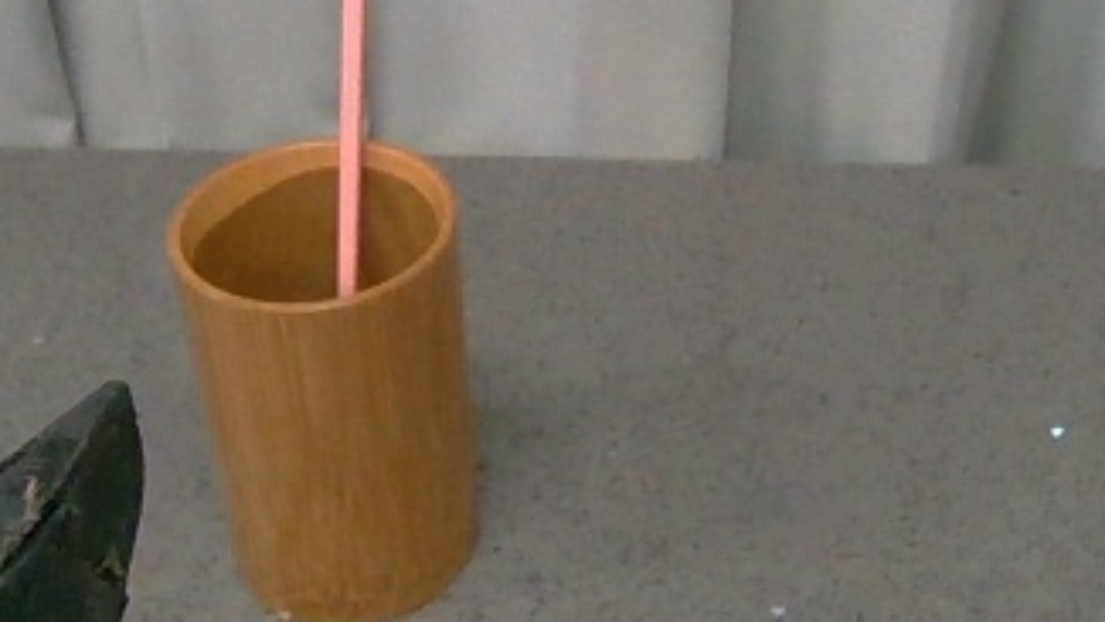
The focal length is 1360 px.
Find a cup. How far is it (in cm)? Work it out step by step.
Position in the image: (341, 419)
Endpoints: (205, 393), (463, 375)
Apparent size = √((463 - 205)² + (393 - 375)²) = 259 px
Actual size ≈ 7.3 cm
Distance = focal length · actual size / apparent size = 1360 · 7.3 / 259 = 38.3 cm
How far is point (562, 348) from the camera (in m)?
0.54
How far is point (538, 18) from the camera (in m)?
0.62
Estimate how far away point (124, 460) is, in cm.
9.6
